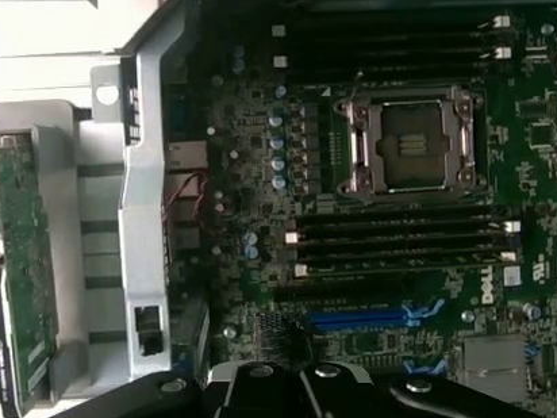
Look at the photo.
Edge to edge, the CPU socket spans 3.3 in.
From where the picture was taken, the motherboard located at x=388, y=181 is about 14.2 in away.
From where the picture was taken, the CPU socket is about 14.2 in away.
